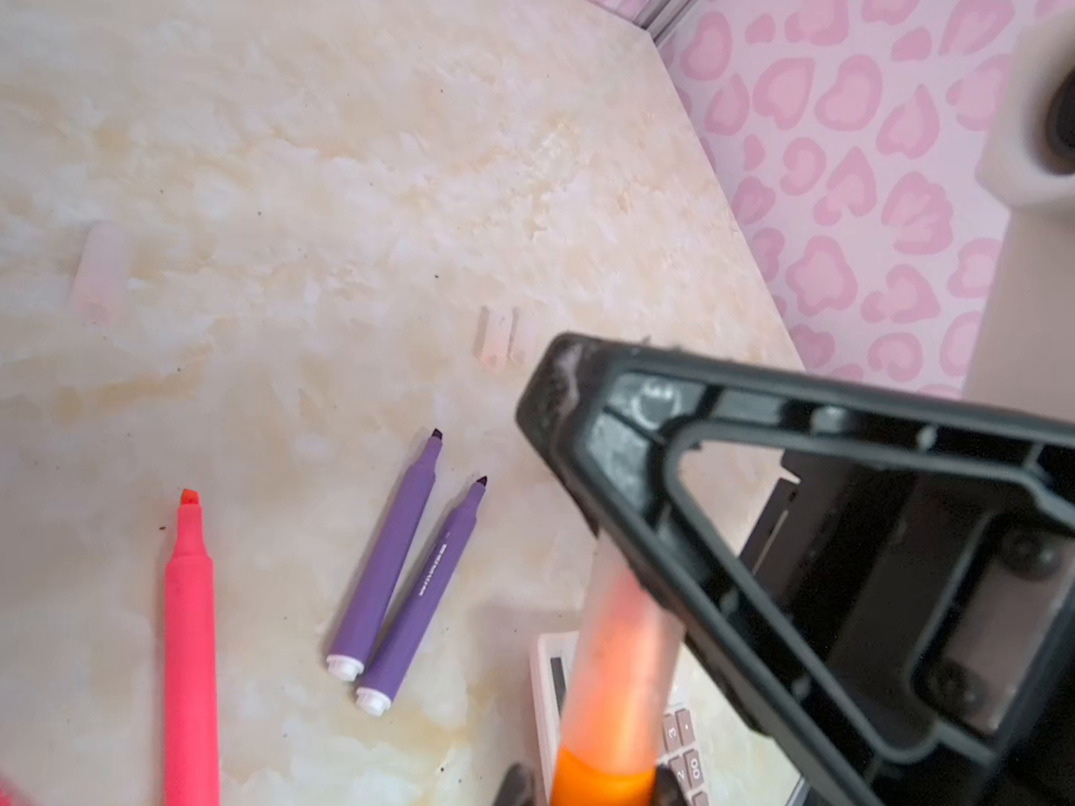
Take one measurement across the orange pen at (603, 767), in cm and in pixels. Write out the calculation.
Real size ≈ 1.3 cm
Edge pixels: (557, 759), (654, 777)
Size in pixels = √((654 - 557)² + (777 - 759)²) = 99 px
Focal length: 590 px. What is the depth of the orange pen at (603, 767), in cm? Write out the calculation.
Distance from the camera = focal length · real size / size in pixels = 590 · 1.3 / 99 = 7.7 cm
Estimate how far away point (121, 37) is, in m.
0.275
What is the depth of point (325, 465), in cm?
27.2
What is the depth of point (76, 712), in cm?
18.9
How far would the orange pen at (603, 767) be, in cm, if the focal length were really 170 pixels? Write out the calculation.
Distance from the camera = focal length · real size / size in pixels = 170 · 1.3 / 99 = 2.2 cm
